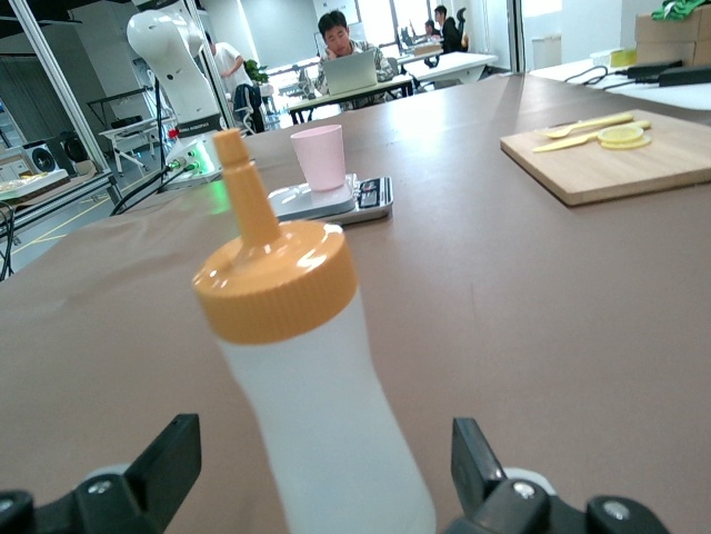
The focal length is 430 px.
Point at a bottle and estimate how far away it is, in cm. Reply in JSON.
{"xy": [278, 289], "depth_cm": 12.1}
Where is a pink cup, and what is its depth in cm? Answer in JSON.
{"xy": [317, 145], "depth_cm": 60.1}
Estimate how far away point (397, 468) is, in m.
0.17
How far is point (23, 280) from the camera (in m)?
0.70
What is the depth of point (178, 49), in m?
1.00
